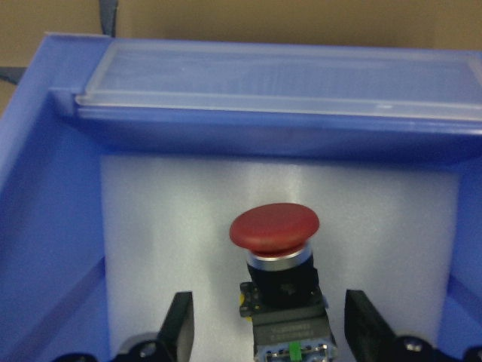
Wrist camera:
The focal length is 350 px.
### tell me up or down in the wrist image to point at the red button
Up

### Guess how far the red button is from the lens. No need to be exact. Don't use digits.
Fourteen centimetres

